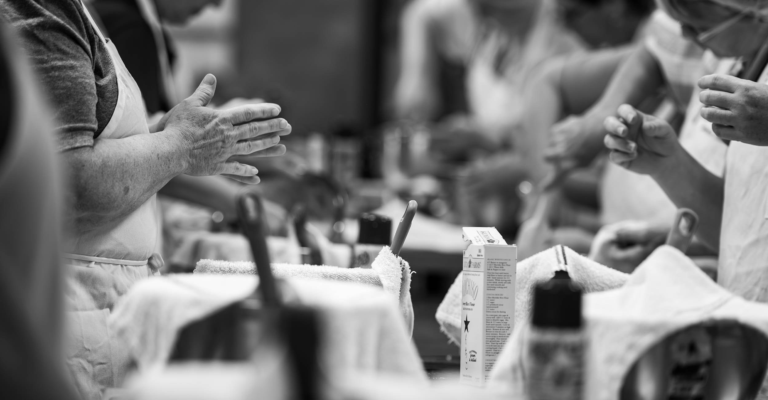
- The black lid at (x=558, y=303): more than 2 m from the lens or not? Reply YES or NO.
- NO
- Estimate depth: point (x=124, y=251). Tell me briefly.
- About 2.17 m from the camera.
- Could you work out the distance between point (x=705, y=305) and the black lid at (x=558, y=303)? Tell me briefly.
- It's about 0.27 m.
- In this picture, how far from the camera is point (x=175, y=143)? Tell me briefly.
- Approximately 2.10 m.
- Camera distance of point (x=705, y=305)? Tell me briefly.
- Somewhere near 1.68 m.
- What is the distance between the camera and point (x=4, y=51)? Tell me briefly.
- Approximately 1.44 m.
